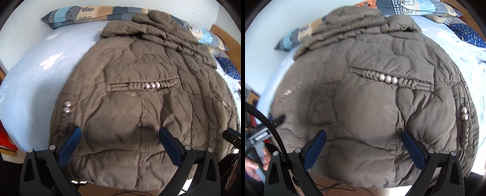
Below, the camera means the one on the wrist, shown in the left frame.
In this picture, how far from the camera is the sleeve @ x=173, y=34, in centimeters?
19.3
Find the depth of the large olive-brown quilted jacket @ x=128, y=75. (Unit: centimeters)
13.3
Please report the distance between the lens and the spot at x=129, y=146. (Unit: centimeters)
9.3
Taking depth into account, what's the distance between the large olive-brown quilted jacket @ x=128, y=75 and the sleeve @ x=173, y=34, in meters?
0.229
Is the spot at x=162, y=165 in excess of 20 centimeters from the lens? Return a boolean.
false
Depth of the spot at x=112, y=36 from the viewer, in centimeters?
21.8
